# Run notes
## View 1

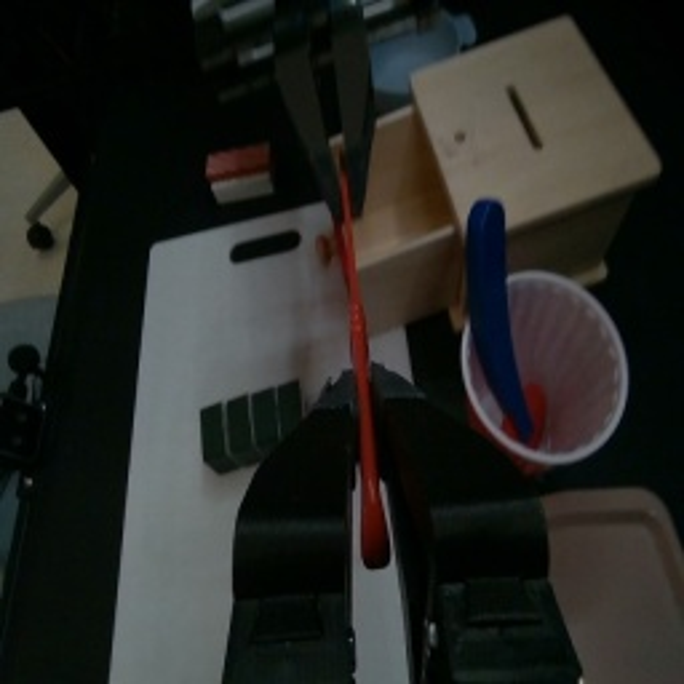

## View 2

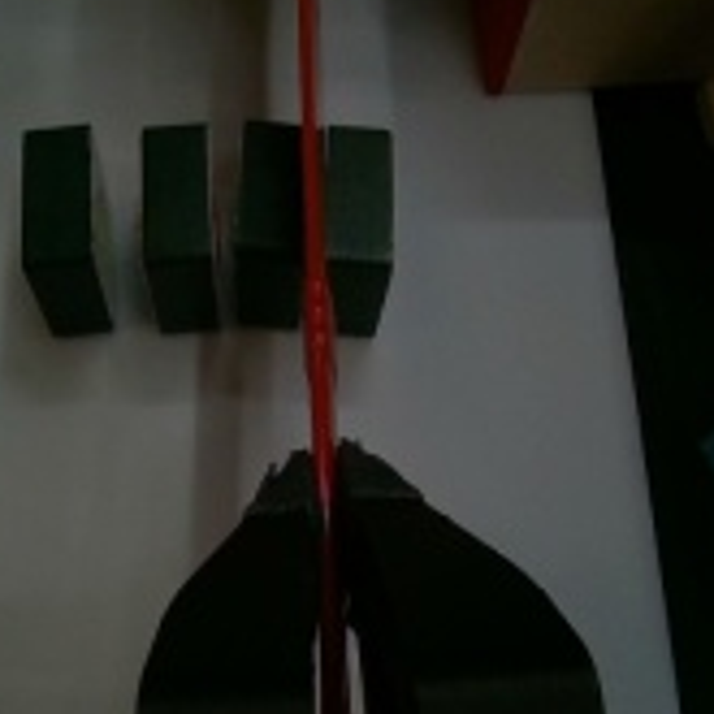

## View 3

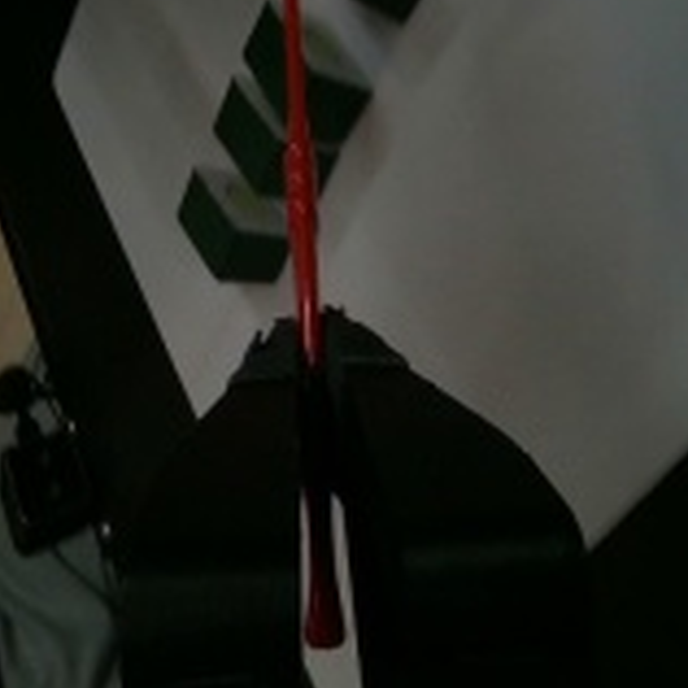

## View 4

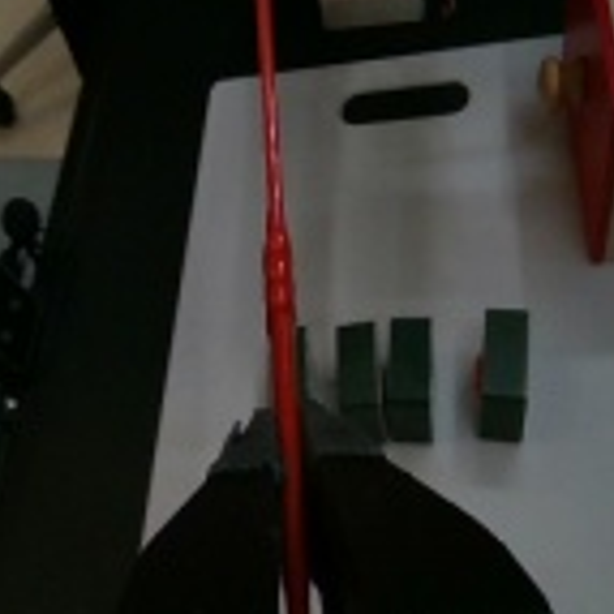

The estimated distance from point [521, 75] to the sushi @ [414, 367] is 6.5 in.
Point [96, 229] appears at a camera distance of 16.9 in.
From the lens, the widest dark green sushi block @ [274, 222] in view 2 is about 6.8 in away.
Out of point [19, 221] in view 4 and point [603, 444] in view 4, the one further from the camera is point [19, 221] in view 4.
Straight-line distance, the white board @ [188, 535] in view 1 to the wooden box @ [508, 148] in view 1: 12.2 in.
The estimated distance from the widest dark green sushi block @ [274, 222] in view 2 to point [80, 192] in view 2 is 1.9 in.
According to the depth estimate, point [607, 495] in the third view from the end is 7.8 in from the camera.
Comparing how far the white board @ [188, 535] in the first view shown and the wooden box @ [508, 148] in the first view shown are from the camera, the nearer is the wooden box.
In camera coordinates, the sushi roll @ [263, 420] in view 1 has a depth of 12.1 in.
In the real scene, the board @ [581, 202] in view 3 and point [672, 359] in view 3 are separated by 1.6 in, point to point.
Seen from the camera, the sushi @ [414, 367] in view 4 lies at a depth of 12.1 in.
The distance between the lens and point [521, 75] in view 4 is 15.7 in.
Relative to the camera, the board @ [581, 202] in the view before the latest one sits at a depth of 8.2 in.
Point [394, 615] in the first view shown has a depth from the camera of 11.1 in.
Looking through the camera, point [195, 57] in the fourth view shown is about 18.5 in away.
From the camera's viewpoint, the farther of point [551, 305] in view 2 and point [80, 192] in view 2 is point [551, 305] in view 2.
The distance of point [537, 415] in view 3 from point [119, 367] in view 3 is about 9.2 in.
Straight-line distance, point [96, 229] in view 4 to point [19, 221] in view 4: 1.9 in.
